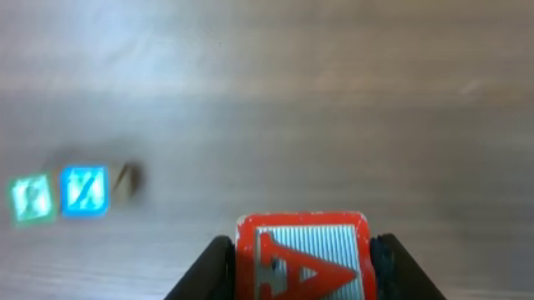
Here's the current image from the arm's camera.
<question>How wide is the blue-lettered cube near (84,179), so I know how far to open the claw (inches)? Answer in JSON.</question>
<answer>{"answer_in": 1.2}</answer>
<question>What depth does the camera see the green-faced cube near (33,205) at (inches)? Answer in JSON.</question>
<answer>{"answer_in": 10.2}</answer>
